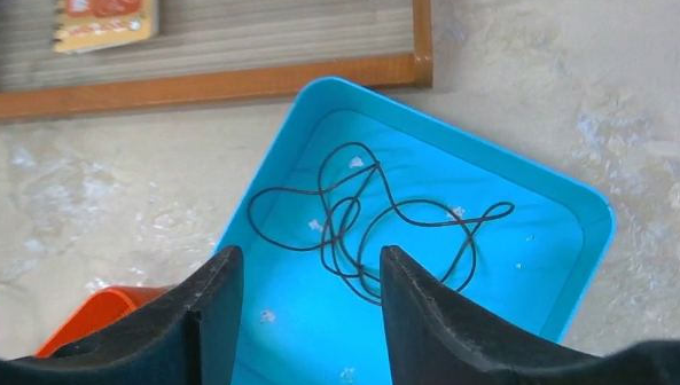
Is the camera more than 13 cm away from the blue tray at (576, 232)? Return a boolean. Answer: true
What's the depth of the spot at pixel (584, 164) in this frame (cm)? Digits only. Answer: 31.4
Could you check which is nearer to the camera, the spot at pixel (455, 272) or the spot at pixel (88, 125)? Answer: spot at pixel (455, 272)
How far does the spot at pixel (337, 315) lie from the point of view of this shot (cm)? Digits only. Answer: 31.7
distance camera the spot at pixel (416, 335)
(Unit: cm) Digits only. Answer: 9.6
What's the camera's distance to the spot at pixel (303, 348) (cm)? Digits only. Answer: 31.6
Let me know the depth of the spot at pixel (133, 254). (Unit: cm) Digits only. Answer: 35.2
